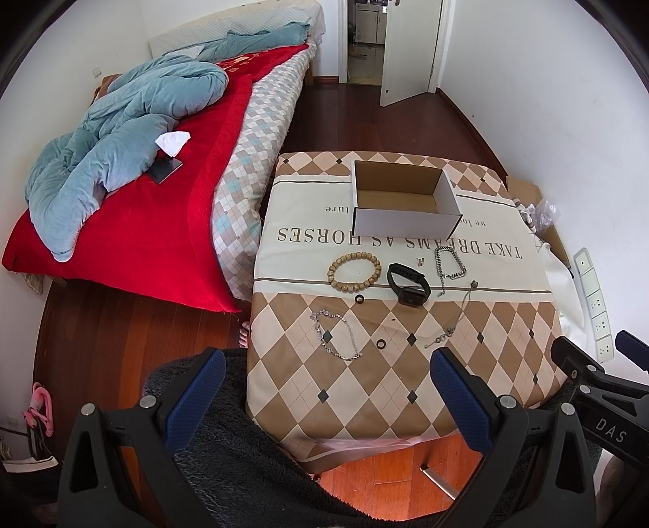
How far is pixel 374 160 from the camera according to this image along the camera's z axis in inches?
20.51

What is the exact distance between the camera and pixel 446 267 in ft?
1.273

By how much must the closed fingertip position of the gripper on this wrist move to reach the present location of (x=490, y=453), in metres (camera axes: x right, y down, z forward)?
(0.044, 0.013, -0.088)

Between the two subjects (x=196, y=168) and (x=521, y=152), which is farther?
(x=521, y=152)

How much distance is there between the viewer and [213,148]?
48.4 centimetres

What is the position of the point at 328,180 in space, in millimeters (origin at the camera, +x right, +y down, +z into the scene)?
(3, -197, 488)

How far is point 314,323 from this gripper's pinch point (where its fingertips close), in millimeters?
222

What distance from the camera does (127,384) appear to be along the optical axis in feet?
2.243

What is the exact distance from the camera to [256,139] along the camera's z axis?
22.01 inches

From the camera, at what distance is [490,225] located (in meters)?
0.434

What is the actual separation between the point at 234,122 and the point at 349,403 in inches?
27.44

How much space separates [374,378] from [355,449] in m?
0.127

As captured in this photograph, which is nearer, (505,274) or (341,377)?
(341,377)

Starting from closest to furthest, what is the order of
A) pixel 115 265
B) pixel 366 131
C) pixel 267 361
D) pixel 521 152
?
pixel 267 361, pixel 115 265, pixel 521 152, pixel 366 131

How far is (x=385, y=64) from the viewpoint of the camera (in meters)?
1.221

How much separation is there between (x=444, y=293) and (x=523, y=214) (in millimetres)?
761

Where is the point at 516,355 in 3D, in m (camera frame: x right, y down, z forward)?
(0.316, 0.133, 0.310)

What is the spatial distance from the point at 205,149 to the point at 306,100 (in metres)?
1.575

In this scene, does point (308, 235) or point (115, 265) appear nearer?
point (308, 235)

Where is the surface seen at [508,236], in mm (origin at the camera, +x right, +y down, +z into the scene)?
(387, -83, 422)

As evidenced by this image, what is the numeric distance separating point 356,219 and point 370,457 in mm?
677

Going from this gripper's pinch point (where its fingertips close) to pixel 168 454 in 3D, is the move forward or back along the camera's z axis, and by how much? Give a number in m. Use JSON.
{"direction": "back", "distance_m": 0.088}

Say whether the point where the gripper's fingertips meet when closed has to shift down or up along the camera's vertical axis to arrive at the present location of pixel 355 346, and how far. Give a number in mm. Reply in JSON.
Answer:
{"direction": "down", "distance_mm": 63}

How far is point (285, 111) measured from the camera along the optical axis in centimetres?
69.9

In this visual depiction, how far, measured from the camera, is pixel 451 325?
34.2cm

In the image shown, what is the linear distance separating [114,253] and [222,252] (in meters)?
0.348

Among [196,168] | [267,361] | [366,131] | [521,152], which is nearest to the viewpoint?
[267,361]
